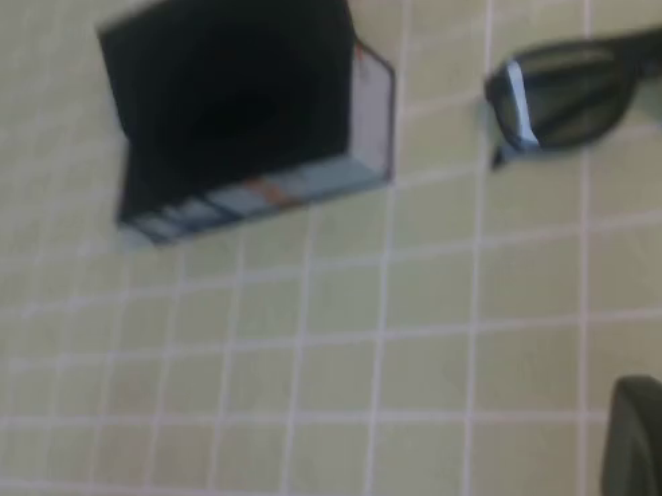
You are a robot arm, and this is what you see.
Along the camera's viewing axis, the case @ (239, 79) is 0.453 m out.
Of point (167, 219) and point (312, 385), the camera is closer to point (312, 385).
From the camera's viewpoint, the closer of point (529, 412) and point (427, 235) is point (529, 412).
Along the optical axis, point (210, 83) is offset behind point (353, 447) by 0.084 m.
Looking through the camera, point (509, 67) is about 0.393 m away.
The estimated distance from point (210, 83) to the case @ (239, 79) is 0.021 m.
